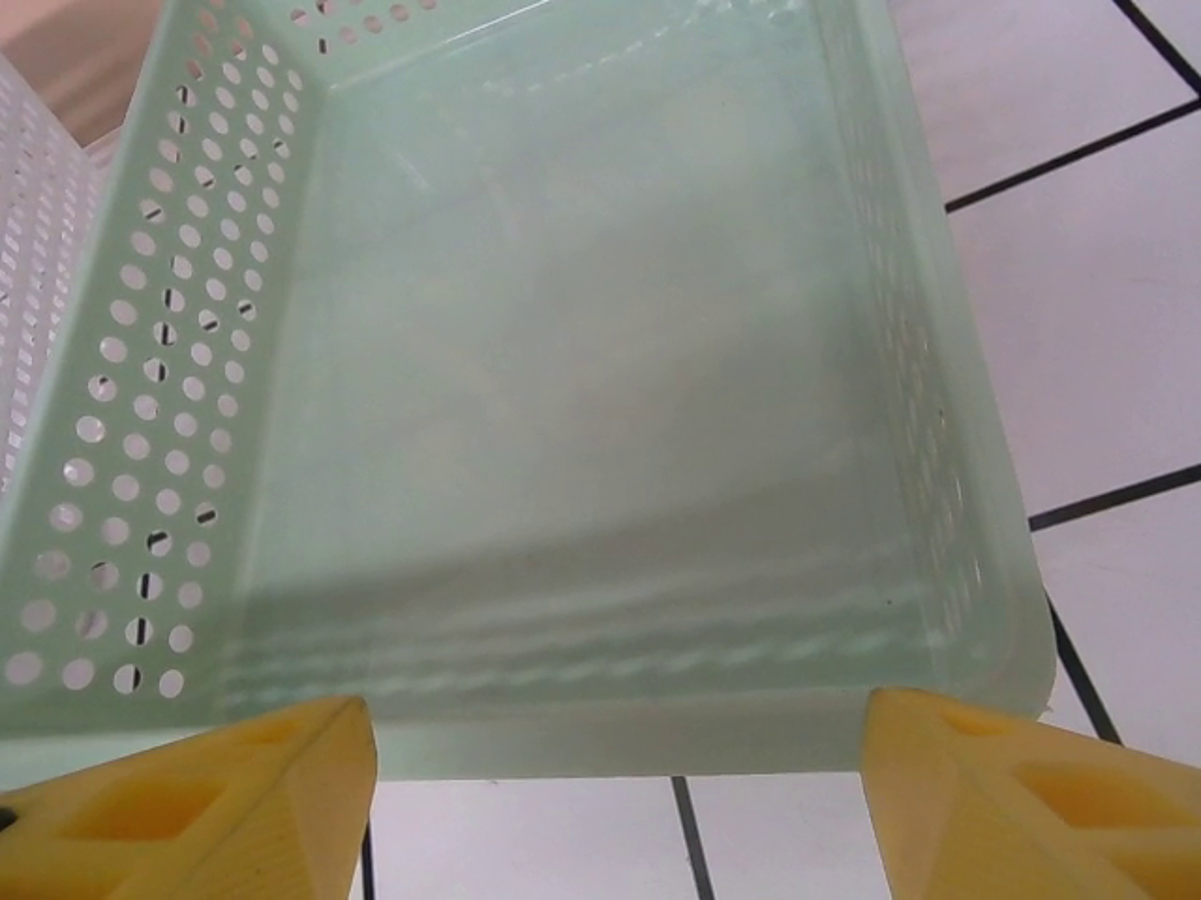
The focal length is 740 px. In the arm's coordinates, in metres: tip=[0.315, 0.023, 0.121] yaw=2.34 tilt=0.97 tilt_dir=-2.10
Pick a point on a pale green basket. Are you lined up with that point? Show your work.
Pale green basket: pixel (518, 385)
Going straight down, the gripper lands at: (688, 749)
Gap right in the image: about -0.074 m
Gap up in the image: about 0.128 m
Image right, in the arm's axes = (cos(yaw), sin(yaw)) = (cos(2.34), sin(2.34)) = (-0.696, 0.718)
Image up, in the arm's axes = (-sin(yaw), cos(yaw)) = (-0.718, -0.696)
Move = gap right * image right + gap up * image up = -0.074 * (-0.696, 0.718) + 0.128 * (-0.718, -0.696) = (-0.040, -0.142) m
New position = tip + move = (0.315, 0.023) + (-0.040, -0.142) = (0.275, -0.119) m
Distance to move = sqrt((-0.040)^2 + (-0.142)^2) = 0.148 m
Lined up (within 0.02 m)? 0.148 >= 0.02, so no
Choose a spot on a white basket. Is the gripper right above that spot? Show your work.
White basket: pixel (51, 179)
Going straight down, the gripper lands at: (688, 749)
Gap right in the image: about -0.306 m
Gap up in the image: about 0.272 m
Image right, in the arm's axes = (cos(yaw), sin(yaw)) = (cos(2.34), sin(2.34)) = (-0.696, 0.718)
Image up, in the arm's axes = (-sin(yaw), cos(yaw)) = (-0.718, -0.696)
Move = gap right * image right + gap up * image up = -0.306 * (-0.696, 0.718) + 0.272 * (-0.718, -0.696) = (0.018, -0.409) m
New position = tip + move = (0.315, 0.023) + (0.018, -0.409) = (0.333, -0.386) m
Distance to move = sqrt(0.018^2 + (-0.409)^2) = 0.409 m
Lined up (within 0.02 m)? 0.409 >= 0.02, so no
